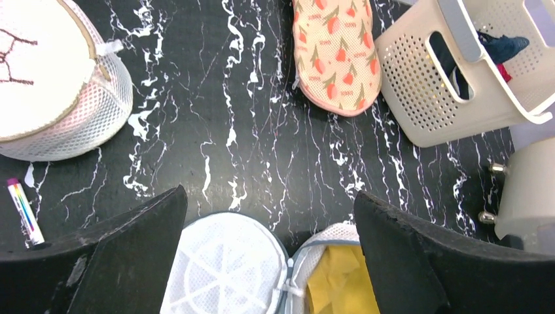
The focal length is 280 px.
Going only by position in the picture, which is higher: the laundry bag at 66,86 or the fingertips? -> the laundry bag at 66,86
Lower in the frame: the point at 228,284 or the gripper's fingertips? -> the point at 228,284
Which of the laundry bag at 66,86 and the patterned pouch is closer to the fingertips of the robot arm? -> the laundry bag
